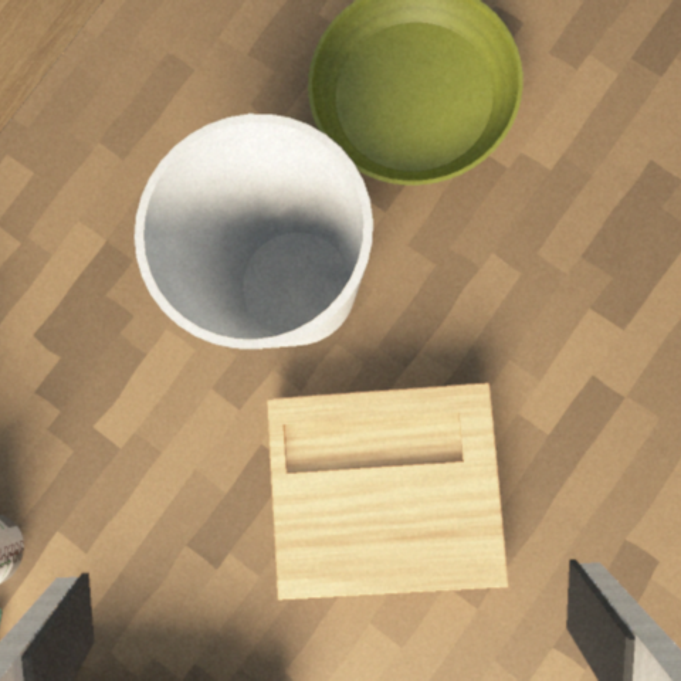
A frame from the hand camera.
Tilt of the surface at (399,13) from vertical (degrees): 42°
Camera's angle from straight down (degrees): 9°
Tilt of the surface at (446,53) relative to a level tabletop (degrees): 0°
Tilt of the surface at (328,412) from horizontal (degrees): 0°
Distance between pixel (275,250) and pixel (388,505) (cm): 14 centimeters
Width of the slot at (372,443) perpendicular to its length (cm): 2 centimeters
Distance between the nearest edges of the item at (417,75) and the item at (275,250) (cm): 3 centimeters
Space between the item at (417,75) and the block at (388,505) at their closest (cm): 10 centimeters
